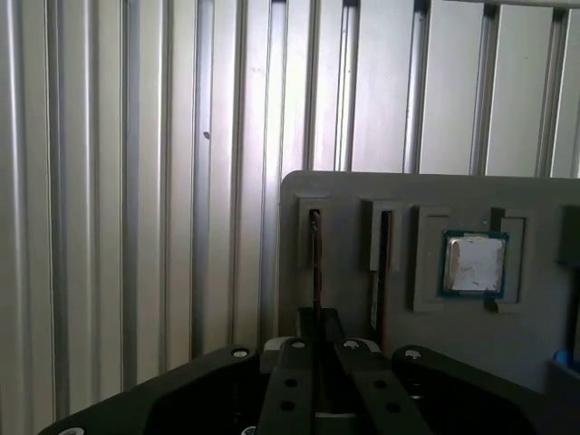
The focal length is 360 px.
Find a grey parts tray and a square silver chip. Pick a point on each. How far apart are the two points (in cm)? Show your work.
Grey parts tray: at (508, 335), depth ≈ 20.5 cm
Square silver chip: at (474, 256), depth ≈ 18.8 cm
Gap across the image ≈ 5.6 cm
Depth gap = 20.5 − 18.8 = 1.7 cm
Distance = √(gap across the image² + depth gap²) = √(5.6² + 1.7²) = 5.9 cm
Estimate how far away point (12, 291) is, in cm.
20.3
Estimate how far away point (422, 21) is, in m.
0.197
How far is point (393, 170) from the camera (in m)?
0.202
